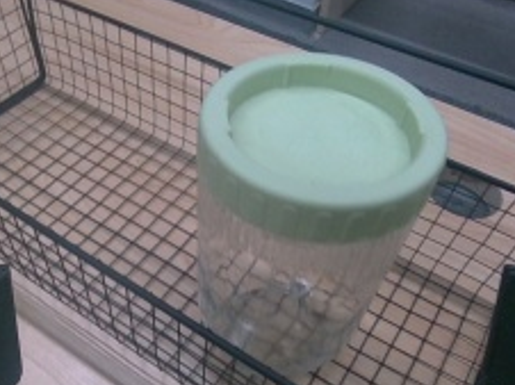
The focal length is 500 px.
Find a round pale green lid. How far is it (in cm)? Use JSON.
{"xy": [322, 133], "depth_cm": 16.9}
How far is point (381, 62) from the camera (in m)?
1.442
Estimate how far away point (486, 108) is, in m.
1.335
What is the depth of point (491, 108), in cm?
133.5
